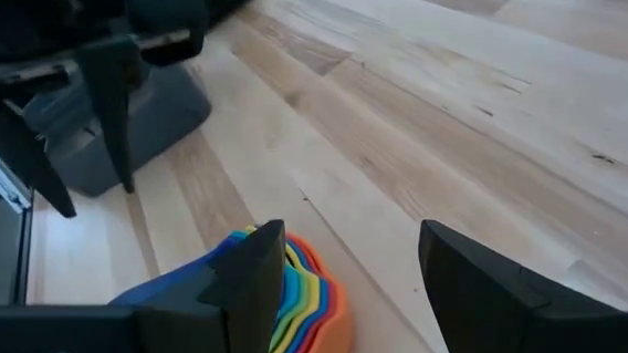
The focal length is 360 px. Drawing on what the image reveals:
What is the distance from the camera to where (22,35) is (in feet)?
0.596

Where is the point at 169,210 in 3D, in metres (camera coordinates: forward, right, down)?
(0.347, -0.139, 0.033)

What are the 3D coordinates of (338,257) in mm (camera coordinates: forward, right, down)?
(241, 17, 55)

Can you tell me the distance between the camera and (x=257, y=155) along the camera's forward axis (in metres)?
0.338

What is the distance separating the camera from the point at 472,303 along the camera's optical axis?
0.248ft

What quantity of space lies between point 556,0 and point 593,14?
3.5 cm

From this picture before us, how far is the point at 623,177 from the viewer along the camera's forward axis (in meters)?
0.193

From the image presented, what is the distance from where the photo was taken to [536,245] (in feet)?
0.634

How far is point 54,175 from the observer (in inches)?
7.60

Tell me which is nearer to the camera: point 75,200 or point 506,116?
point 506,116

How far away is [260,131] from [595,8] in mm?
297

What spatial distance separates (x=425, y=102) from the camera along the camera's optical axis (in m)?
0.286

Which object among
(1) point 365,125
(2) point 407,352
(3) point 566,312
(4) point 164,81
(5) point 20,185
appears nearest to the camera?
(3) point 566,312

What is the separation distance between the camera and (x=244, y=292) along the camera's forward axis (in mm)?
67

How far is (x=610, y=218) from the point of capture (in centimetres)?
18.5

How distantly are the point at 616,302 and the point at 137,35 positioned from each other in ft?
0.936

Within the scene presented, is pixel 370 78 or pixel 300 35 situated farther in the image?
pixel 300 35

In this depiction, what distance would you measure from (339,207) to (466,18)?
0.216 meters

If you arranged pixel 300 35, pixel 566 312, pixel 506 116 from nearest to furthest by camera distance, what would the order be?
pixel 566 312
pixel 506 116
pixel 300 35

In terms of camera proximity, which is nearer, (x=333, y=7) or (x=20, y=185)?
(x=333, y=7)

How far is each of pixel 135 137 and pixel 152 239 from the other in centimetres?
12.1

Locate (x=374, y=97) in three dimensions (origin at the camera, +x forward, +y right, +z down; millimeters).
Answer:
(315, 54, -70)

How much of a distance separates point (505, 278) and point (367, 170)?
206 millimetres
